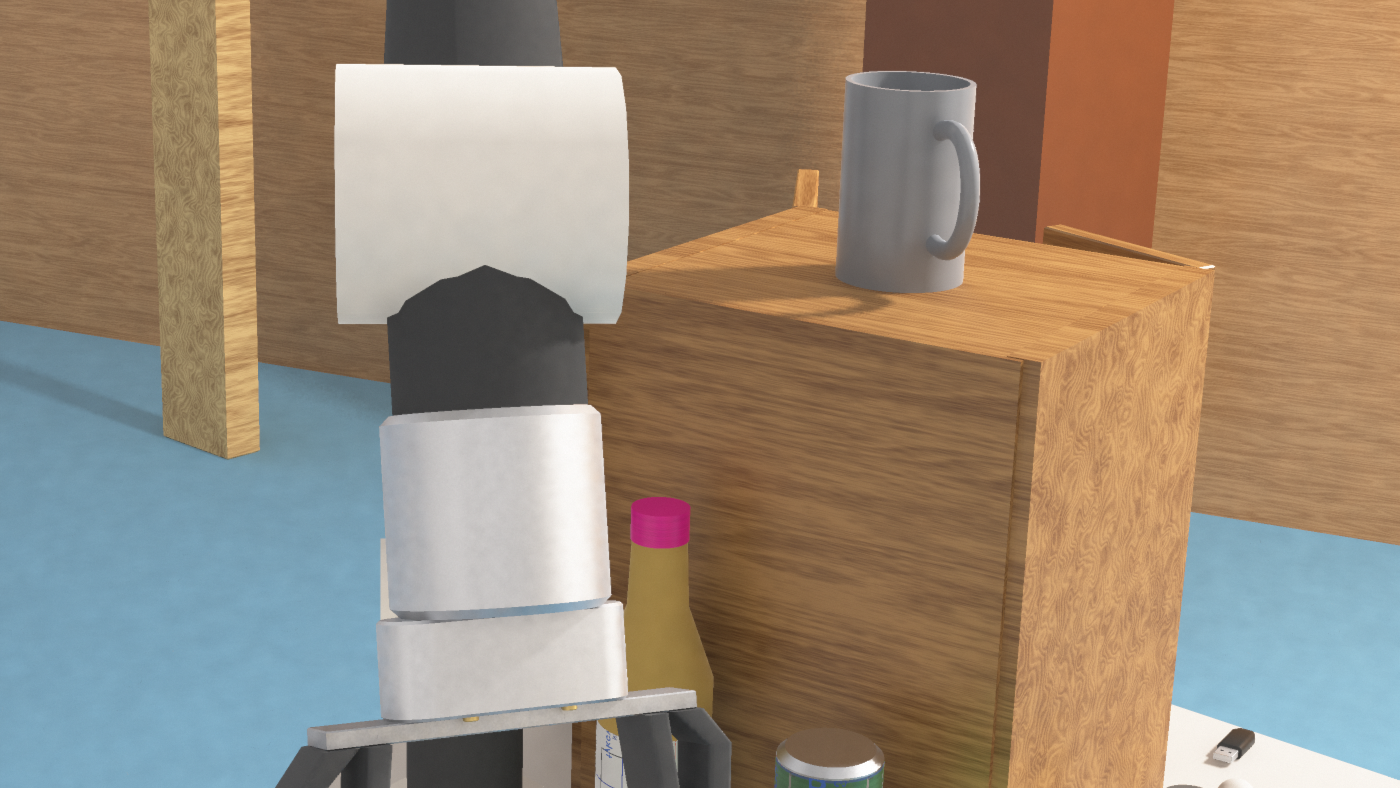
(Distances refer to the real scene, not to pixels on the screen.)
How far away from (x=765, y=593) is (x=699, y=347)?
13.2cm

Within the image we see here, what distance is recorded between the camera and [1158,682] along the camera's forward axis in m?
1.320

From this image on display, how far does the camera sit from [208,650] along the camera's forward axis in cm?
339.8

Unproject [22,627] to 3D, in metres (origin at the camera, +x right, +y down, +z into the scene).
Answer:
(-1.020, 0.352, 3.458)

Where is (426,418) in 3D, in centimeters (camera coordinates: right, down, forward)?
(-8.5, 0.8, 71.1)

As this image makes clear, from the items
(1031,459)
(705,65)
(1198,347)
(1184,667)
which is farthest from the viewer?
(705,65)

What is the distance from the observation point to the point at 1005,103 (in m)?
3.294

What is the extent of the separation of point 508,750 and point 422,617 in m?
0.532

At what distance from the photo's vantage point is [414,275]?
70.9 centimetres

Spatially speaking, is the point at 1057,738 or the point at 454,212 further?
the point at 1057,738

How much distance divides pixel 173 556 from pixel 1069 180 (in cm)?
157.1

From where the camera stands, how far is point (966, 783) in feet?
3.773

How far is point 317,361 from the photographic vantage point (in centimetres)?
480.9

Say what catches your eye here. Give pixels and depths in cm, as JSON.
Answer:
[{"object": "mug", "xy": [907, 181], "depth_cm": 118.5}]

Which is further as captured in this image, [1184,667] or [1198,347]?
[1184,667]

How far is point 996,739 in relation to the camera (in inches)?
44.84

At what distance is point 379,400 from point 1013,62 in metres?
1.812

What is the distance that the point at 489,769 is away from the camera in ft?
4.021
